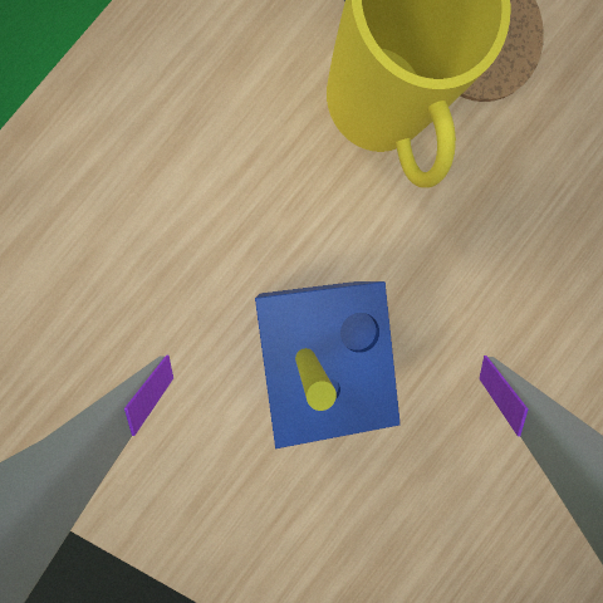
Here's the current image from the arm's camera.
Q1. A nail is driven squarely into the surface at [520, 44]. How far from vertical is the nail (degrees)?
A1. 0 deg

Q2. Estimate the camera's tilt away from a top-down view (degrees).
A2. 6 deg

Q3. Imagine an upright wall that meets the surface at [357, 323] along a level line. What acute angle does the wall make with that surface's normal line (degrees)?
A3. 0 deg

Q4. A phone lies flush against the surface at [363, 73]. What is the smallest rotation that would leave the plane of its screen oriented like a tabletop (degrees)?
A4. 90 deg

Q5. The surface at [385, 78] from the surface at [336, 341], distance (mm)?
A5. 138 millimetres

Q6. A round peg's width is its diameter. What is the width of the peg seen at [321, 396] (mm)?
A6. 11 millimetres

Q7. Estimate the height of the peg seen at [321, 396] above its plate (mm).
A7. 64 millimetres

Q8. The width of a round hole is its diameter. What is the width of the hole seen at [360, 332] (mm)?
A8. 23 millimetres

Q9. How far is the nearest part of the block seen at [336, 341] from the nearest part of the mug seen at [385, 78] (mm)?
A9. 70 millimetres

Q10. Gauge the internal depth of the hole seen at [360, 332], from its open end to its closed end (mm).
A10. 7 millimetres

